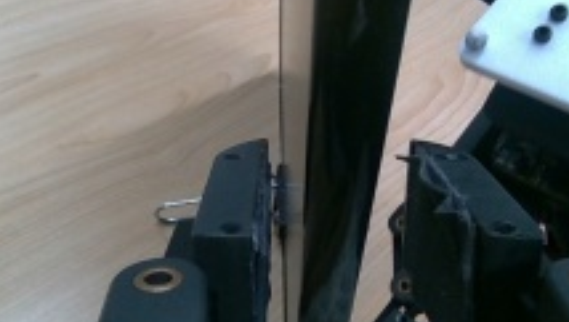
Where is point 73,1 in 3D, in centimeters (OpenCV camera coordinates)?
(-15.5, -11.6, 42.4)

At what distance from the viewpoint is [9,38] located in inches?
14.81

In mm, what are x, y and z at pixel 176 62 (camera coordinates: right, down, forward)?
(-77, -70, 416)

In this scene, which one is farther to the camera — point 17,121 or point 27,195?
point 17,121

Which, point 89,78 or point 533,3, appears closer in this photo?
point 533,3

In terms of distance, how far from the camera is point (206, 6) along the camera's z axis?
476mm

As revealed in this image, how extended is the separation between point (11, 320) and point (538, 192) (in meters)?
0.23

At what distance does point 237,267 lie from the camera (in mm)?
78

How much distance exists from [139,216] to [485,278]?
265 mm

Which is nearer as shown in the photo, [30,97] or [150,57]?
[30,97]

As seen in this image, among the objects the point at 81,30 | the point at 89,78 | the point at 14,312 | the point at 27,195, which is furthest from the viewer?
the point at 81,30

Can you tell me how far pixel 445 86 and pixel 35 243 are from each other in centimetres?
36.5

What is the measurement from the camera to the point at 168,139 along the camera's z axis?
1.194ft

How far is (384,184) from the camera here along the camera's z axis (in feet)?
1.32

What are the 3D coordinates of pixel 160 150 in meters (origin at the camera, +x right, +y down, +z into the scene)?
(-0.076, -0.006, 0.356)

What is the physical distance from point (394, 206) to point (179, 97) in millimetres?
163

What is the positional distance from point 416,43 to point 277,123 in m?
0.21

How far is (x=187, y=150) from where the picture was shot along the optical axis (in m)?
0.36

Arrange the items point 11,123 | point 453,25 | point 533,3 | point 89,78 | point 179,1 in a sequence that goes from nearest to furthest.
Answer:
1. point 533,3
2. point 11,123
3. point 89,78
4. point 179,1
5. point 453,25

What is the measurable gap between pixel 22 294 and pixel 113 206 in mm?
68

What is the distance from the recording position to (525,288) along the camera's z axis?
0.250 ft

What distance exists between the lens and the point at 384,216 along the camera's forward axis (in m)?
0.38

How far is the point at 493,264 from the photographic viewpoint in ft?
0.25
